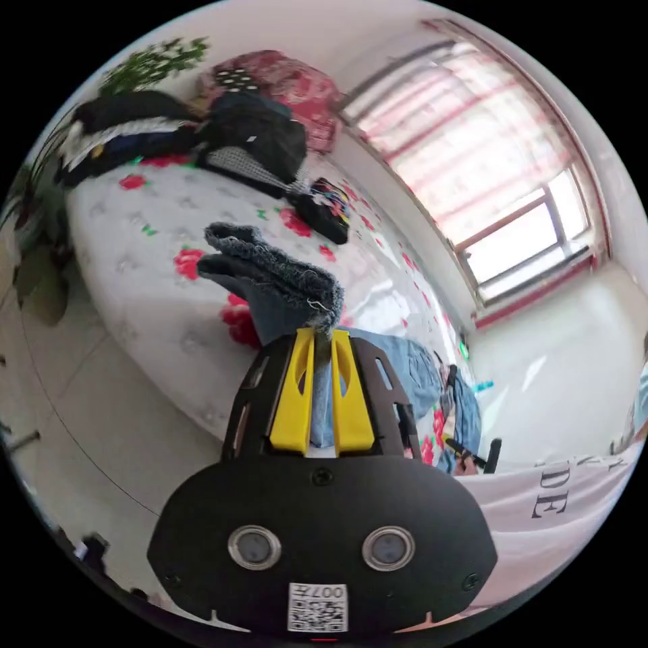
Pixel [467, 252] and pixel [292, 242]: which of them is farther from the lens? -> Pixel [467, 252].
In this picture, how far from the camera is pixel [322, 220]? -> 656 mm.
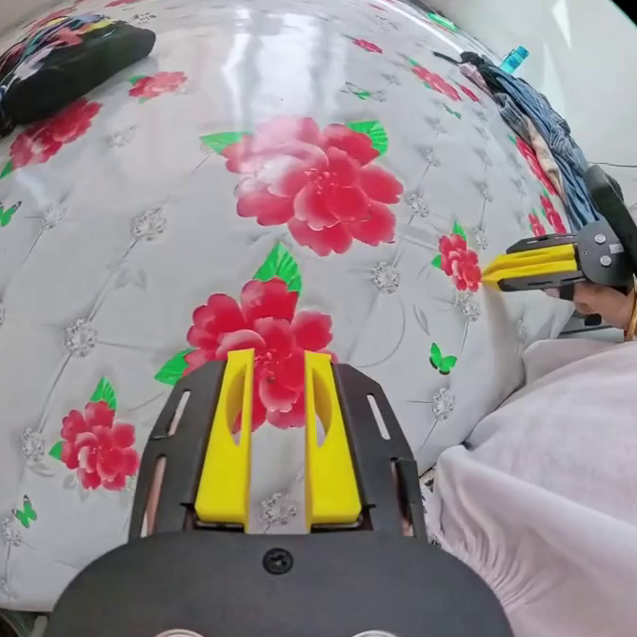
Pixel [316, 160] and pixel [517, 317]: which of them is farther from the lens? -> Pixel [517, 317].
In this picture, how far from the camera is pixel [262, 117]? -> 301 mm.
